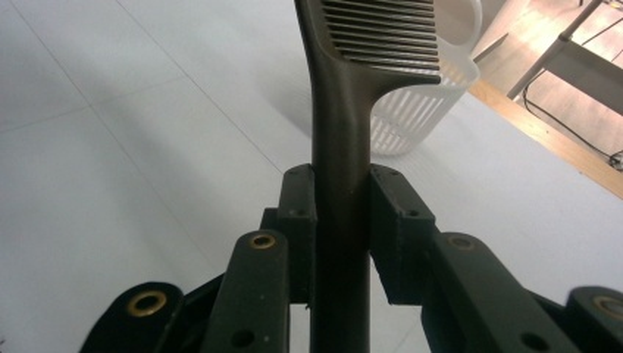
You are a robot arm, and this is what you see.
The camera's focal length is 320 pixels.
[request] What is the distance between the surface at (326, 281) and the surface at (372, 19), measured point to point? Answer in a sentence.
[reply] The surface at (326, 281) and the surface at (372, 19) sit about 7.3 cm from each other.
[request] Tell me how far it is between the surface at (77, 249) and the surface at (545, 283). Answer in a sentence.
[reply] The real-world distance between the surface at (77, 249) and the surface at (545, 283) is approximately 36.0 cm.
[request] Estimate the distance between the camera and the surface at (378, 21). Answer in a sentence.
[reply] Relative to the camera, the surface at (378, 21) sits at a depth of 8.7 cm.
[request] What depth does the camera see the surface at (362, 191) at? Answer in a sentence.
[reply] Looking through the camera, the surface at (362, 191) is about 8.4 cm away.
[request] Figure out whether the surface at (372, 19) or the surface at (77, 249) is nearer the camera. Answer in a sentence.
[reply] Of the surface at (77, 249) and the surface at (372, 19), nearest the camera position is the surface at (372, 19).
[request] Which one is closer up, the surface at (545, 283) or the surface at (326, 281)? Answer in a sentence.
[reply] Between the surface at (326, 281) and the surface at (545, 283), the nearer to the camera turns out to be the surface at (326, 281).
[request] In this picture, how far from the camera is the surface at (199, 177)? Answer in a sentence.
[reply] In camera coordinates, the surface at (199, 177) has a depth of 25.6 cm.
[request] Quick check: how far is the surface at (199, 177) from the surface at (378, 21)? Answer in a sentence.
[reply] The surface at (199, 177) and the surface at (378, 21) are 20.5 cm apart.
